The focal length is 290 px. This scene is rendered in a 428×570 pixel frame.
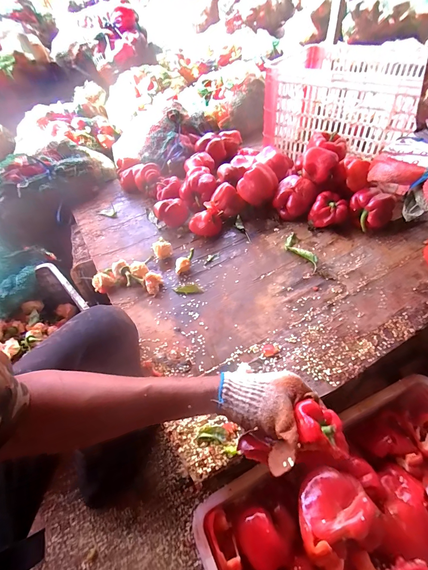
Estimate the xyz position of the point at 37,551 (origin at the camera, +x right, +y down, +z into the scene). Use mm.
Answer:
(-216, 326, 360)

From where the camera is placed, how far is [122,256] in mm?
774

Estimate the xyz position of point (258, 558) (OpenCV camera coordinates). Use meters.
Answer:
(0.065, 0.402, 0.433)

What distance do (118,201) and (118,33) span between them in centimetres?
101.8

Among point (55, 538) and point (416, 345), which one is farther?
point (416, 345)

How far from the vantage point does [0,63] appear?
1.19 m

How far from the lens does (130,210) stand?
0.92 meters

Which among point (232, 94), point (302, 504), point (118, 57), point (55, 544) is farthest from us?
point (118, 57)

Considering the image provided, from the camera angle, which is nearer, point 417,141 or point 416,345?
point 417,141

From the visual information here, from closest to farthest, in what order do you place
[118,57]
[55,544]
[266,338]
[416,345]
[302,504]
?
[302,504]
[266,338]
[55,544]
[416,345]
[118,57]

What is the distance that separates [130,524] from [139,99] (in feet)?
5.07

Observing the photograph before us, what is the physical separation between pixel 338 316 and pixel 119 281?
48.8 cm

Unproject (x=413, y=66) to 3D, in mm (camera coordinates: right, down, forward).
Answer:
(625, -688, 924)

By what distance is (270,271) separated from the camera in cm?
69.6

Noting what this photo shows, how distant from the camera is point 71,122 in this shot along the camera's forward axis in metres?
1.13

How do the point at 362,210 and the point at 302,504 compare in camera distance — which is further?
the point at 362,210

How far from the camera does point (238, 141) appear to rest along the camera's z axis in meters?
1.12

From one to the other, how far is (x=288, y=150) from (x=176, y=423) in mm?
894

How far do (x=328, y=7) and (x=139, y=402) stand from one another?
2.83 meters

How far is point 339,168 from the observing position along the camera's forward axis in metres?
0.75

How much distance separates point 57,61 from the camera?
1.38 metres

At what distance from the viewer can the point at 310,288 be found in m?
0.65

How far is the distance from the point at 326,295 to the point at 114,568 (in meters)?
0.76
